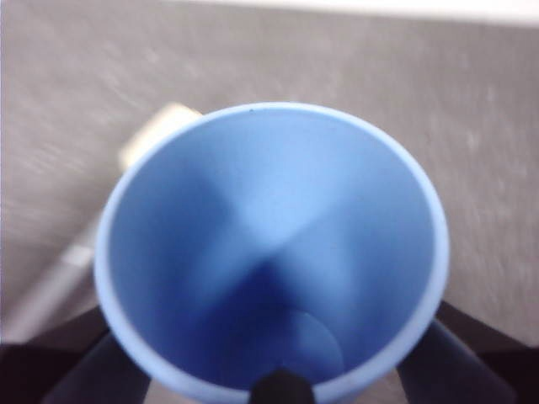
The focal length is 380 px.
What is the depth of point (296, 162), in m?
0.114
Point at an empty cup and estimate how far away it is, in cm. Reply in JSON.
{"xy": [269, 244], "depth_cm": 13.8}
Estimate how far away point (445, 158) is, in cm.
33.9
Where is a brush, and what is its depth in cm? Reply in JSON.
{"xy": [148, 134], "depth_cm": 32.8}
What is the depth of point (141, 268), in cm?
9.2
